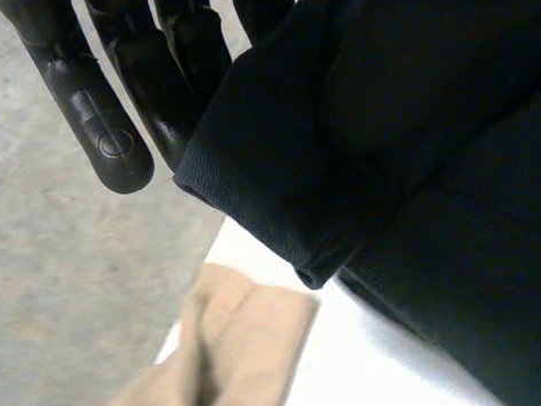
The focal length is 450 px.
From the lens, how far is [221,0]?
1.859ft

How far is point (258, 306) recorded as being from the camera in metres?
0.317

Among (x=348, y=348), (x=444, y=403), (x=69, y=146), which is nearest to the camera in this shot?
(x=444, y=403)

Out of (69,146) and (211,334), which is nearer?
(211,334)

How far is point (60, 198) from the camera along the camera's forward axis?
509mm

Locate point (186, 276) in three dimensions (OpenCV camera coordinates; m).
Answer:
(-0.107, 0.094, 0.567)

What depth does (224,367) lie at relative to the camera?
31.0cm

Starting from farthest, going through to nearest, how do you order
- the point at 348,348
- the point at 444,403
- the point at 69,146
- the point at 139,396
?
the point at 69,146 > the point at 139,396 > the point at 348,348 > the point at 444,403

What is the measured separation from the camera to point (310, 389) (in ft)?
0.830

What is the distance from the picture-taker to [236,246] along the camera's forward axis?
0.488 meters

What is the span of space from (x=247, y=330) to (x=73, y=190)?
1.035 feet

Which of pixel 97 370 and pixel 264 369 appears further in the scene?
pixel 97 370

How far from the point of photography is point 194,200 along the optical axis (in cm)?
56.5

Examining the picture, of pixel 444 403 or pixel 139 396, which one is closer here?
pixel 444 403

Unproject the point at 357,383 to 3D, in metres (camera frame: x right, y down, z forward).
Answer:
(0.042, 0.088, 0.225)

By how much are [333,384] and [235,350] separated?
0.290 ft

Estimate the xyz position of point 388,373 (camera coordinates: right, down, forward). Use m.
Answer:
(0.053, 0.078, 0.212)

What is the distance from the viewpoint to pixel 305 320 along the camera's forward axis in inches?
11.15

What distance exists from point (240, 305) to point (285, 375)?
0.090m

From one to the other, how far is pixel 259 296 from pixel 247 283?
0.043m

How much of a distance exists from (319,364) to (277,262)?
124 mm

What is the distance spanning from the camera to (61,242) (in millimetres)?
512

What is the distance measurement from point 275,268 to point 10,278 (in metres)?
0.328
